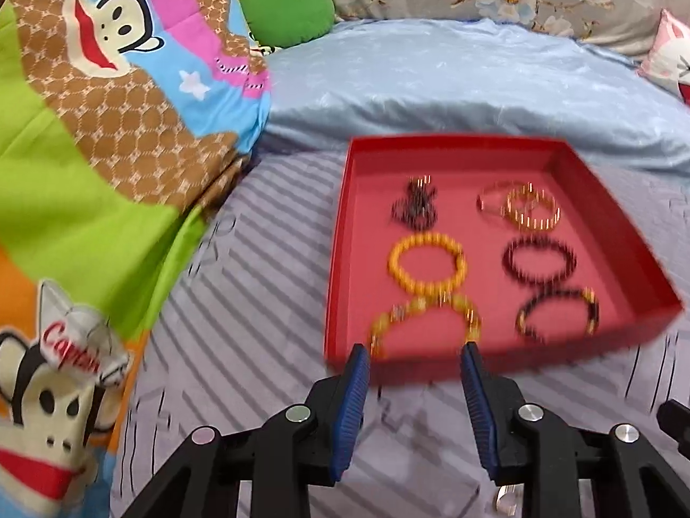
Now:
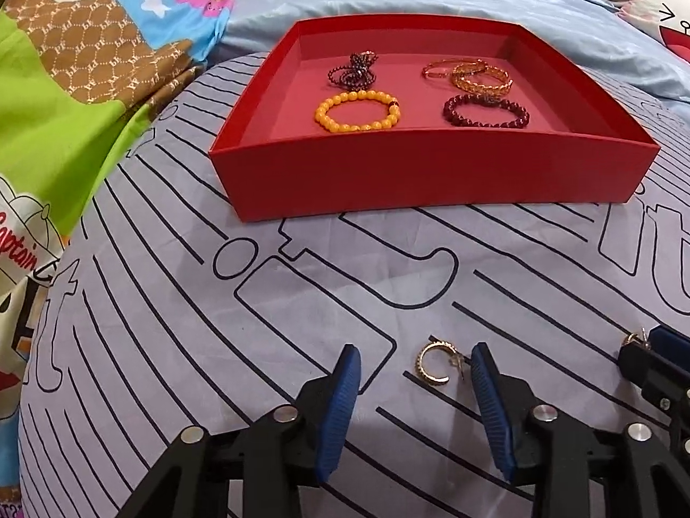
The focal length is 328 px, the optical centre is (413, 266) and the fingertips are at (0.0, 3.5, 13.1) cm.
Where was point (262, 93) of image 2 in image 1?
[342, 248]
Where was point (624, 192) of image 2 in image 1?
[652, 338]
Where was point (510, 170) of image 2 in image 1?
[568, 350]
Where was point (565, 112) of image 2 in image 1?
[607, 246]
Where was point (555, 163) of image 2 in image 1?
[601, 335]
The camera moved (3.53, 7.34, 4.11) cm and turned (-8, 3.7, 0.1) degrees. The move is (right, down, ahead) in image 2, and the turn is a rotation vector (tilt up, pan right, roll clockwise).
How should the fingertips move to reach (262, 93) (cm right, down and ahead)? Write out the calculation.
In image 1: (342, 248)
Lens distortion: too large to triangulate
Estimated depth ≈ 18.0 cm
Right of the camera ≈ -10.1 cm
Down from the camera ≈ -11.5 cm
From the fingertips = (right, down, depth) - fingertips = (-10.1, -11.5, 18.0) - (0.0, 3.5, 13.1) = (-10.1, -15.0, 4.9) cm
Would closing now pinch that exact spot? no
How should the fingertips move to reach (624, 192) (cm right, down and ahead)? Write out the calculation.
In image 1: (652, 338)
Lens distortion: too large to triangulate
Estimated depth ≈ 17.4 cm
Right of the camera ≈ 13.6 cm
Down from the camera ≈ -4.7 cm
From the fingertips = (right, down, depth) - fingertips = (13.6, -4.7, 17.4) - (0.0, 3.5, 13.1) = (13.6, -8.2, 4.3) cm
Would closing now pinch that exact spot? no
